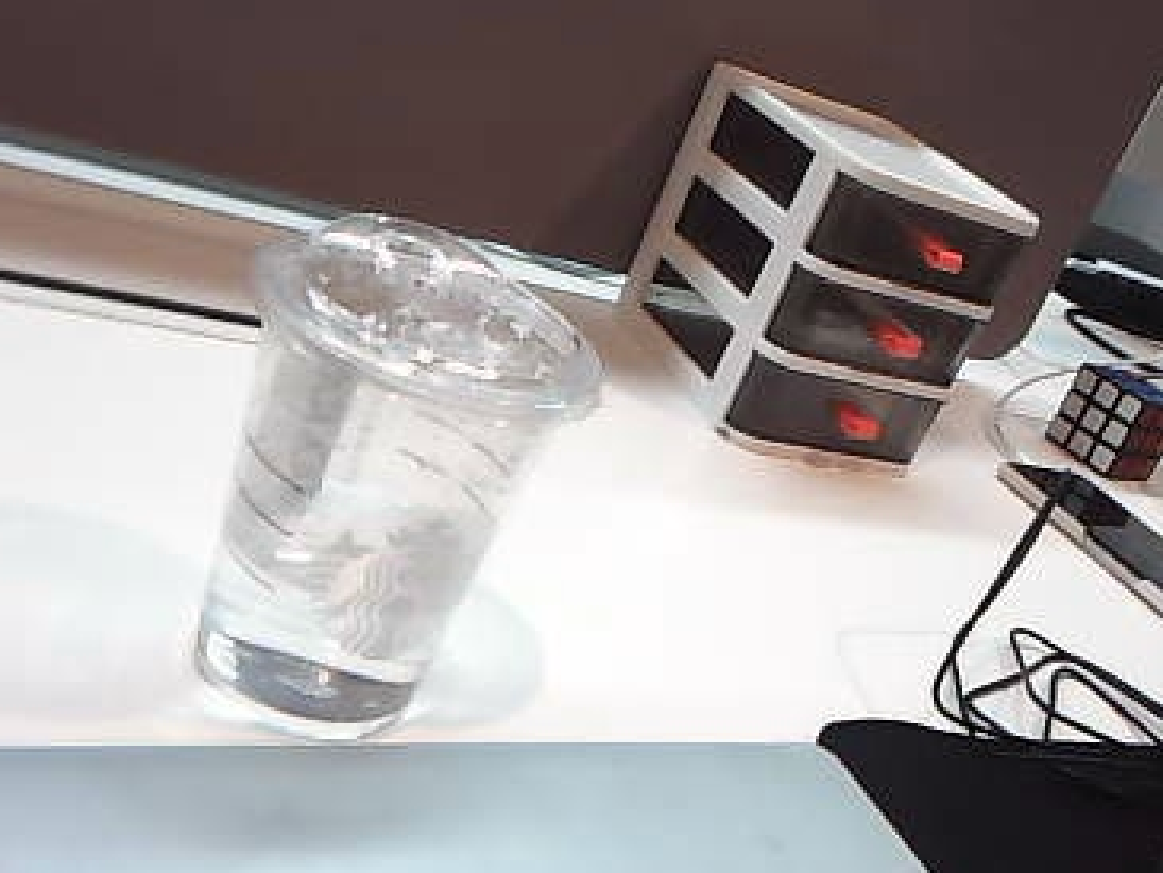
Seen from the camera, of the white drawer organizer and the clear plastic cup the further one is the white drawer organizer.
